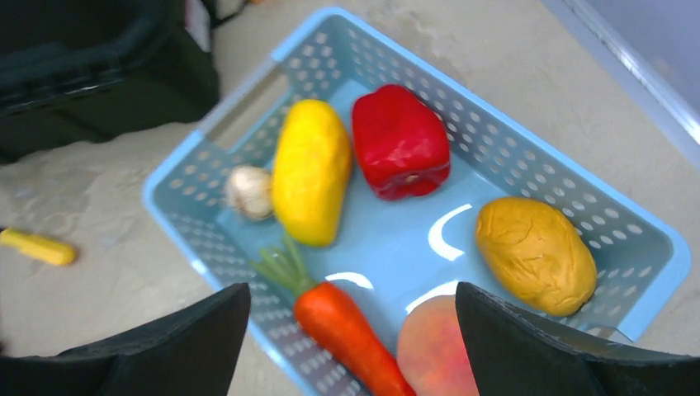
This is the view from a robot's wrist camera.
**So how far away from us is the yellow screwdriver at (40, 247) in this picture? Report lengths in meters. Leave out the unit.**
0.343

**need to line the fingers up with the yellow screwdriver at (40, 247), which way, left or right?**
left

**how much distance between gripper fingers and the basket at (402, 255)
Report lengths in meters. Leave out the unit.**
0.158

